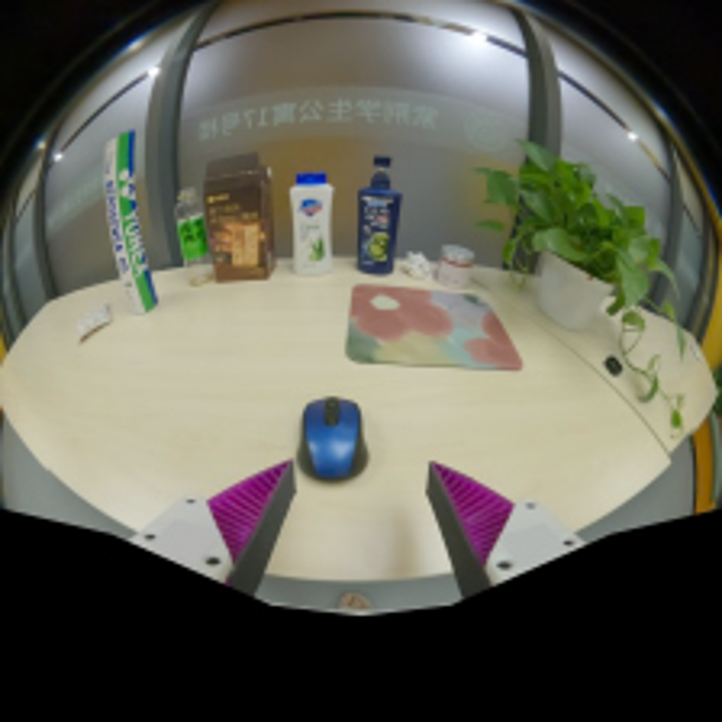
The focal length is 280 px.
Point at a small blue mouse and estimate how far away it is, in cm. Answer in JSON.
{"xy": [333, 446], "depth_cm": 22.6}
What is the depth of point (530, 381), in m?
0.342
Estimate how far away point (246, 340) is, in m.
0.377
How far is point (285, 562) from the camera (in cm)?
17.4
